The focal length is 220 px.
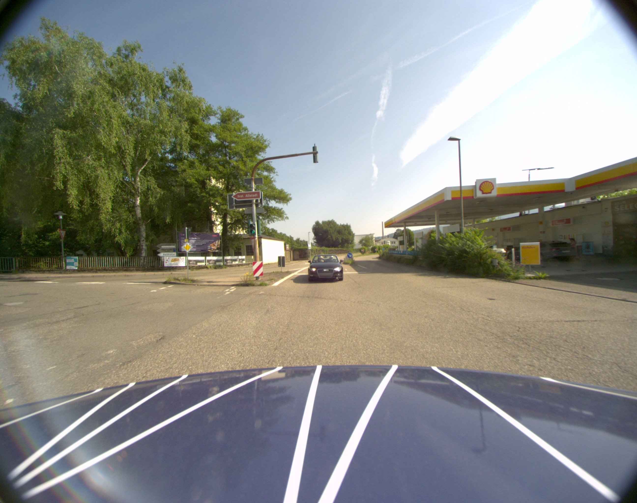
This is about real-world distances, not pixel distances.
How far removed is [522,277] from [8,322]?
16924 millimetres

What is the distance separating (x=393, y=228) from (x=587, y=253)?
19.6 meters

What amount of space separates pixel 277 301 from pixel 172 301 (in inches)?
147

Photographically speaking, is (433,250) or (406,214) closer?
(433,250)

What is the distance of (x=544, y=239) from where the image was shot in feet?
61.7

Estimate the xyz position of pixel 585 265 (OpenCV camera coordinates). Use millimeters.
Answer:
(17213, 739, 14476)

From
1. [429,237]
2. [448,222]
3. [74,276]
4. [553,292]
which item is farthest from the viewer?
[429,237]

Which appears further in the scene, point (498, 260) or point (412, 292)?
point (498, 260)

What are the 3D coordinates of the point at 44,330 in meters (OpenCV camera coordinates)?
(-6.23, 1.73, 5.07)

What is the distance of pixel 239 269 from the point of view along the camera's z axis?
2026 centimetres

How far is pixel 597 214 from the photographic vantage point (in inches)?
609

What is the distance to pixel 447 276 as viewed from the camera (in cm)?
1354

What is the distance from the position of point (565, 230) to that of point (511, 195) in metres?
8.32

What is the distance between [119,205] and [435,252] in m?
22.6

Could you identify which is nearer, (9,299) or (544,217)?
(9,299)

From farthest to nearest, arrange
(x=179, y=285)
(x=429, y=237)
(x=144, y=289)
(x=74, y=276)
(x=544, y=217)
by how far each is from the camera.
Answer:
1. (x=429, y=237)
2. (x=544, y=217)
3. (x=74, y=276)
4. (x=179, y=285)
5. (x=144, y=289)

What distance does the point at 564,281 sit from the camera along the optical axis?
9893 millimetres

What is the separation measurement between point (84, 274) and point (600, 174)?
106 ft

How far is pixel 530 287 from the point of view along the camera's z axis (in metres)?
9.05

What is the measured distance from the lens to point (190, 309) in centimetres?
692

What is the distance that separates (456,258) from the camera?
503 inches

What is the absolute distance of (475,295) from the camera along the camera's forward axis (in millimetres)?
7883

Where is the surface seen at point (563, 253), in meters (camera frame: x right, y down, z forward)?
(16.82, -0.01, 15.47)
